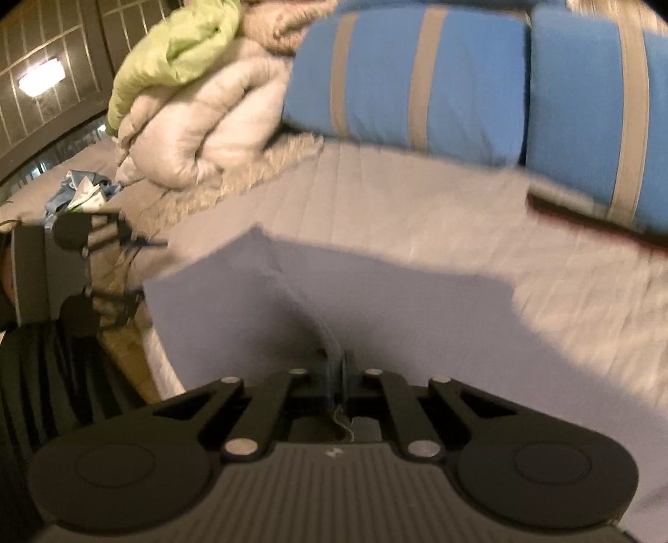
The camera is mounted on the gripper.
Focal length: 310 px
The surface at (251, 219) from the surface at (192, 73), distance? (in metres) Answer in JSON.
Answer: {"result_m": 0.392}
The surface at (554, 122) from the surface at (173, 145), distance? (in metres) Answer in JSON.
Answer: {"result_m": 0.740}
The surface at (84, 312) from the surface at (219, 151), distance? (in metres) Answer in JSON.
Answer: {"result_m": 0.556}
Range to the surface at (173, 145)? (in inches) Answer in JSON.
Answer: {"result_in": 23.3}
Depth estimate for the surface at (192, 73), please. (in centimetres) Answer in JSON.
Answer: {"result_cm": 52.2}
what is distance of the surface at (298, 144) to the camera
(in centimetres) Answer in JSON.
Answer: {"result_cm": 69.6}
